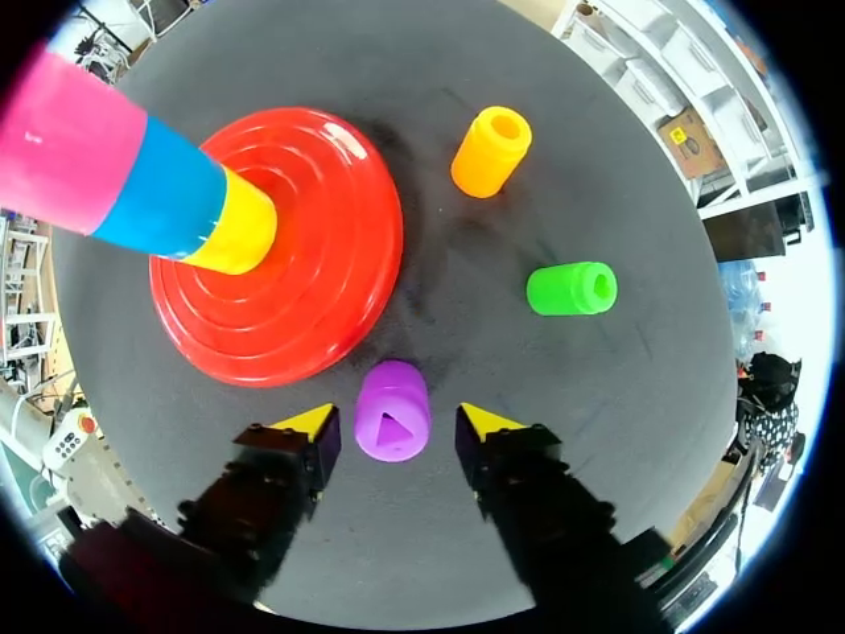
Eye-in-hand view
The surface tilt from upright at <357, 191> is 87°.
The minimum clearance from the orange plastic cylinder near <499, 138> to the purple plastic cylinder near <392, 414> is 4 in.
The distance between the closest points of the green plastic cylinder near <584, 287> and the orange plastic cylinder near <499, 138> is 2 in.
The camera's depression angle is 86°.
